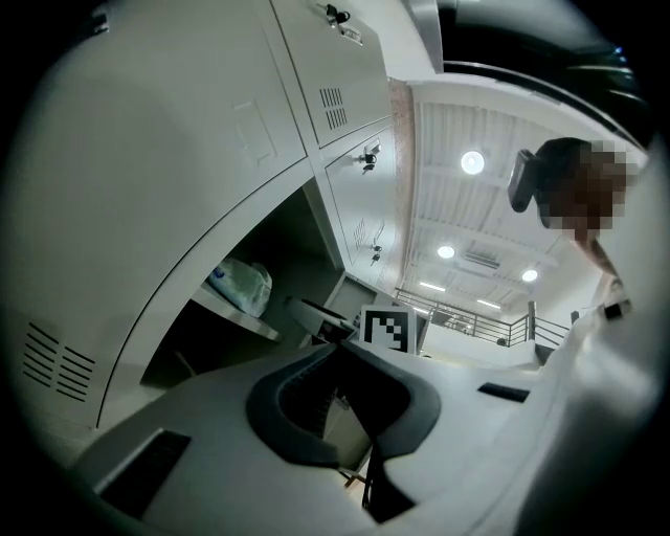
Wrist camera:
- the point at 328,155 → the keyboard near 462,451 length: no keyboard visible
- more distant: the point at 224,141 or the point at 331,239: the point at 331,239
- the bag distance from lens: 28.6 cm
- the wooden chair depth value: no wooden chair in this image
